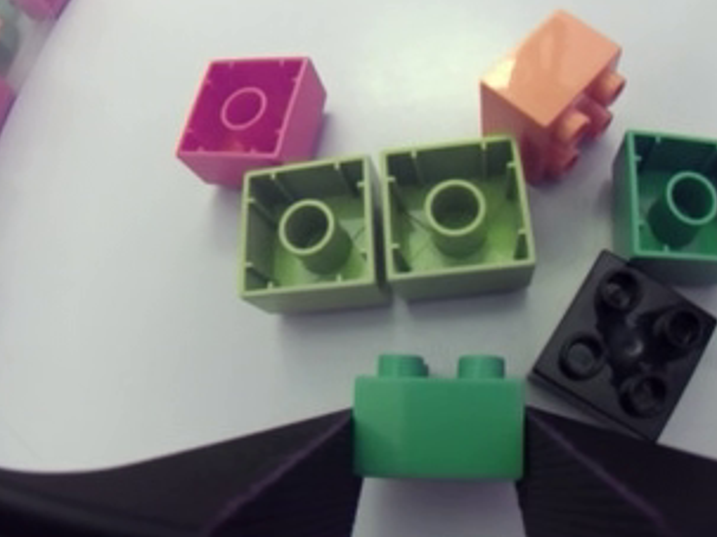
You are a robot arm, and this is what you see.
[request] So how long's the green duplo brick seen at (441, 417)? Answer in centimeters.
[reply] 3.1 centimetres
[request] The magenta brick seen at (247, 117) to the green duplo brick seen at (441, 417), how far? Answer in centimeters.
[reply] 9.7 centimetres
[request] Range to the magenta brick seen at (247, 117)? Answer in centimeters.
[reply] 13.7 centimetres
